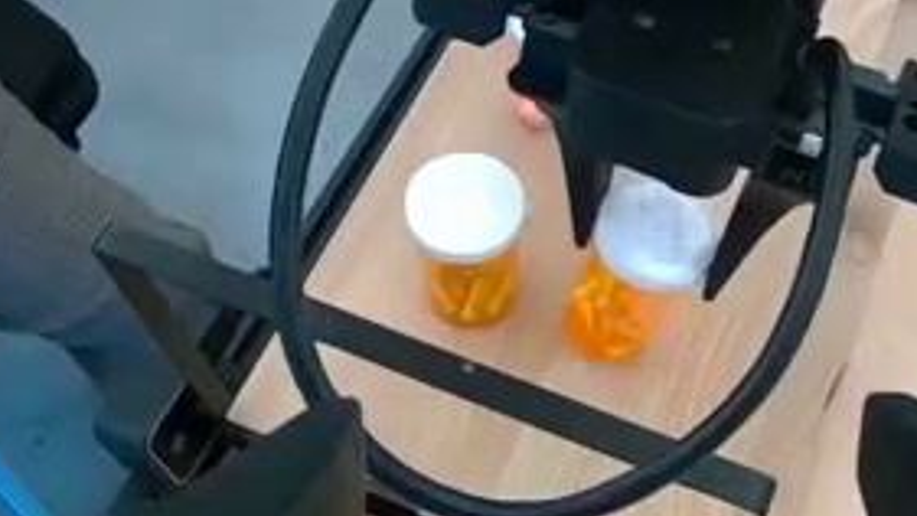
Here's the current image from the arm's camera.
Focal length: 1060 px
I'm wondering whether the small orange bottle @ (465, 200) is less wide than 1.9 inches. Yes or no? yes
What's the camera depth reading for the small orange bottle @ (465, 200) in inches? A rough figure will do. 15 inches
